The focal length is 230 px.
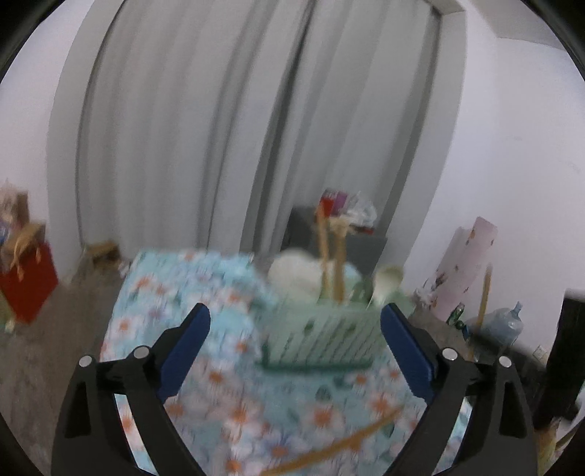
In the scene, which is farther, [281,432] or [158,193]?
[158,193]

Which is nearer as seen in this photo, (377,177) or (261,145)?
(261,145)

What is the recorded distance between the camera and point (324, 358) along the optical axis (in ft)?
0.975

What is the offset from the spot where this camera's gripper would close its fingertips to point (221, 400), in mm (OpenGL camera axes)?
(-82, -144, -77)

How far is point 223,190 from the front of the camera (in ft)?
3.499

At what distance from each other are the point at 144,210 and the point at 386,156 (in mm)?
1557

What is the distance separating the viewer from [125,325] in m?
0.264

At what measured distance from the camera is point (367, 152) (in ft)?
4.375

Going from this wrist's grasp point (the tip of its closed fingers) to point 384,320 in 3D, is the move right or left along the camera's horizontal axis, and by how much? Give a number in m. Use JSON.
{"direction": "right", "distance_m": 0.049}

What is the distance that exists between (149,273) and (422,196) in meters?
1.466

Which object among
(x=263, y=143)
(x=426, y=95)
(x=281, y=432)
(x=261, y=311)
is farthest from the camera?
(x=426, y=95)

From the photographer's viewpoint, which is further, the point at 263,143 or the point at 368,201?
the point at 368,201

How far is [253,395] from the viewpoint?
0.231 metres

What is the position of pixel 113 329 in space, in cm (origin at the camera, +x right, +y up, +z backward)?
(-27.9, -12.9, -25.1)

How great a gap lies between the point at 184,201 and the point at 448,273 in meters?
1.857

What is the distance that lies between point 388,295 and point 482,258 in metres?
1.409

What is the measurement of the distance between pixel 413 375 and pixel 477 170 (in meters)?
1.822

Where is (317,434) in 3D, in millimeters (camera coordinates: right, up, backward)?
(31, -232, -206)

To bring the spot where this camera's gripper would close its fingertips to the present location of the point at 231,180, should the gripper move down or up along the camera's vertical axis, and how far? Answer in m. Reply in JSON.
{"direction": "up", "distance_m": 0.359}

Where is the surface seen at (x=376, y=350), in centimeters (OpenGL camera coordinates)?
(13.4, -16.3, -31.2)

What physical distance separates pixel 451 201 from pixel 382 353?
4.492 feet

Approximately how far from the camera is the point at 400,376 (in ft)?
1.017

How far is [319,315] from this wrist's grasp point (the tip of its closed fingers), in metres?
0.129

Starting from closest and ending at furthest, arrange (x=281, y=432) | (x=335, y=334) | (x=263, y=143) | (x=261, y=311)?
(x=281, y=432), (x=335, y=334), (x=261, y=311), (x=263, y=143)

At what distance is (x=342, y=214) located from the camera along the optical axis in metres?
1.353

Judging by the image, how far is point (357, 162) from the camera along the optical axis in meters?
1.355

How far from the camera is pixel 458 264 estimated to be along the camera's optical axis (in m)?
1.289
